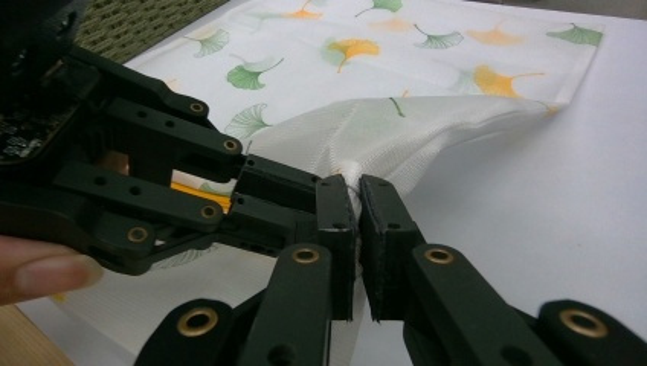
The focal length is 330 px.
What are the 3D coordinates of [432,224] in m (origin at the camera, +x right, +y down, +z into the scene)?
(0.066, 0.024, 0.197)

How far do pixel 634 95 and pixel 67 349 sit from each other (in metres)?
0.40

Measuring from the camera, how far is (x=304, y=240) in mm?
87

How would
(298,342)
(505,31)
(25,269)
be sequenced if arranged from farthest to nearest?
(505,31) → (25,269) → (298,342)

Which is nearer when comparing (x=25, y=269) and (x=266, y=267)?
(x=25, y=269)

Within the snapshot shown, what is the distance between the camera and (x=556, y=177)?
21.0 cm

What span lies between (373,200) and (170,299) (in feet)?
0.48

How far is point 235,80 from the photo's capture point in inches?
12.84

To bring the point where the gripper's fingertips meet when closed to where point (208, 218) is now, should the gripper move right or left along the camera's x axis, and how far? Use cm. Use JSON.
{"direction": "left", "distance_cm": 4.9}

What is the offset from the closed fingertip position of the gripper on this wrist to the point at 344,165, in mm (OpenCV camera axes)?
(-1, -15, 13)

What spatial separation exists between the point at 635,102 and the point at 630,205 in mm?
102

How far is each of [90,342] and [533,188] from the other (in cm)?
26.7

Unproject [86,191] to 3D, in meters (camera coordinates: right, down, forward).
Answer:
(-0.069, 0.002, 0.096)

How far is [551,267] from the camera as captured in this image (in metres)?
0.17

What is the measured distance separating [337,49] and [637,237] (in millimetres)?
285

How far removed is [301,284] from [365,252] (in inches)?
1.24

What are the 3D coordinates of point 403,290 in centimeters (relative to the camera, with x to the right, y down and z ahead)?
(1.9, 2.5, 7.9)

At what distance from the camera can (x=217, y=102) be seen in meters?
0.30

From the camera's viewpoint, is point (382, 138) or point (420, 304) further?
point (382, 138)

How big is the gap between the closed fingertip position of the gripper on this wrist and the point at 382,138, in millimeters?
40

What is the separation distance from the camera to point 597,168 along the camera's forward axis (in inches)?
8.34

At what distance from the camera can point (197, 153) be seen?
133 millimetres

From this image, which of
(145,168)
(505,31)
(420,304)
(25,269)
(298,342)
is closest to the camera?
(298,342)

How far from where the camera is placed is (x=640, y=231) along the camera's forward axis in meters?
0.18

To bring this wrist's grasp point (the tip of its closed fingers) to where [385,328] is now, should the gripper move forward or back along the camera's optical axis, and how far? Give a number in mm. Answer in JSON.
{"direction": "forward", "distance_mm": 49}

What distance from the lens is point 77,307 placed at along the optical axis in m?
0.18

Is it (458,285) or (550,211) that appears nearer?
(458,285)
